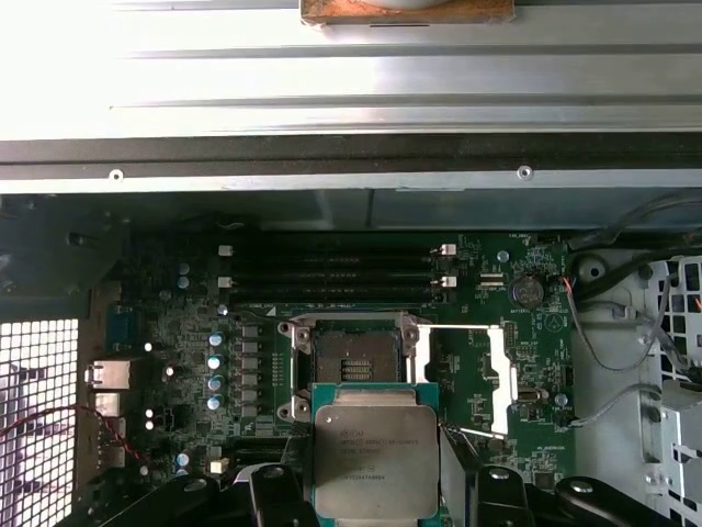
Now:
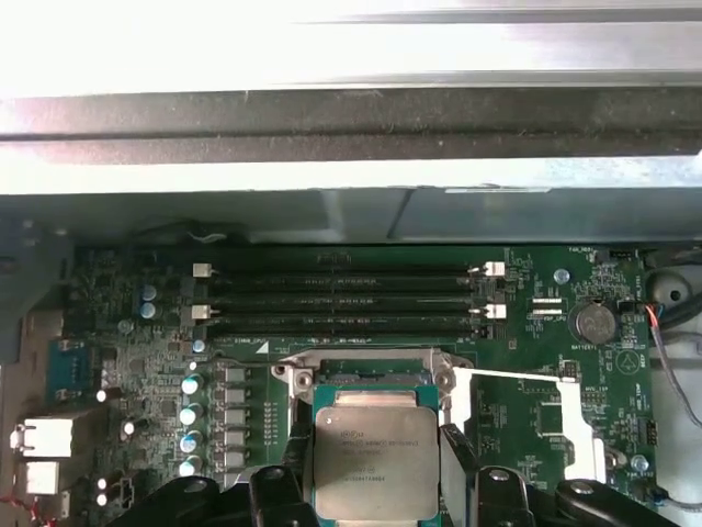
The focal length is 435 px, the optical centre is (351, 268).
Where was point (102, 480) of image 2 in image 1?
[149, 410]
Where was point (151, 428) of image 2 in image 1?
[185, 373]
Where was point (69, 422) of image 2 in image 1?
[127, 363]
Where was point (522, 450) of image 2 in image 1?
[471, 390]
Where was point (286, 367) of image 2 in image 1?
[289, 325]
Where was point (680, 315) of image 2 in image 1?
[598, 287]
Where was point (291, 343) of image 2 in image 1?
[293, 307]
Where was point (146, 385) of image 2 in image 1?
[181, 341]
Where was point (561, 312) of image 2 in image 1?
[502, 284]
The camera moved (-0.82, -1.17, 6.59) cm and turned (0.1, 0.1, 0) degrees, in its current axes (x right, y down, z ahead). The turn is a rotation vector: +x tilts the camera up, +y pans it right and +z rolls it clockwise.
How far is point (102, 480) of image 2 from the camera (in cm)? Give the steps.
Same point in image 1: (149, 410)
Lens distortion: small
Corrected for the turn = (149, 410) rotated by (-0.1, -0.1, 0) degrees = (148, 411)
Disparity in y = 411 − 480 = -69 px
Pixels from centre = 411 − 268 = 143 px
Depth = (focal length × move down − pixels from centre × move ahead) / disparity = (435 × (-1.17) − 143 × 6.59) / (-69) = (-508.95 − 942.37) / (-69) = -1451.32 / (-69) = 21.0 cm
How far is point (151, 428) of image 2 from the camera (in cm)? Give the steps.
Same point in image 1: (185, 373)
Lens distortion: small
Corrected for the turn = (185, 373) rotated by (-0.1, -0.1, 0) degrees = (184, 374)
Disparity in y = 374 − 428 = -54 px
Pixels from centre = 374 − 268 = 106 px
Depth = (focal length × move down − pixels from centre × move ahead) / disparity = (435 × (-1.17) − 106 × 6.59) / (-54) = (-508.95 − 698.54) / (-54) = -1207.49 / (-54) = 22.4 cm
